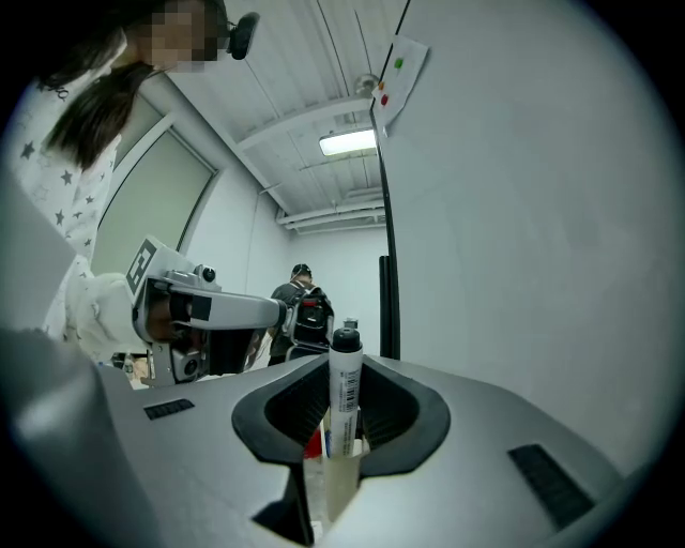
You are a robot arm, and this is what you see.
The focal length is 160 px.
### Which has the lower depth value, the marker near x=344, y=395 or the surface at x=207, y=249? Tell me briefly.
Pretty sure it's the marker near x=344, y=395.

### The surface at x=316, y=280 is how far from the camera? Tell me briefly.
Somewhere near 2.25 m.

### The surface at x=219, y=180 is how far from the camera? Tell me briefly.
It's 1.33 m away.

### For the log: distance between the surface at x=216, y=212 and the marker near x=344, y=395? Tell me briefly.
Around 1.94 m.

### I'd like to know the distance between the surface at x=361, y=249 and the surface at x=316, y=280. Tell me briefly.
approx 0.76 m

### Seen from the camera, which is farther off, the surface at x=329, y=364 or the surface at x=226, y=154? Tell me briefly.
The surface at x=226, y=154 is further away.

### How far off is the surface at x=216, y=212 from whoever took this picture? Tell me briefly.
1.35 m or so.

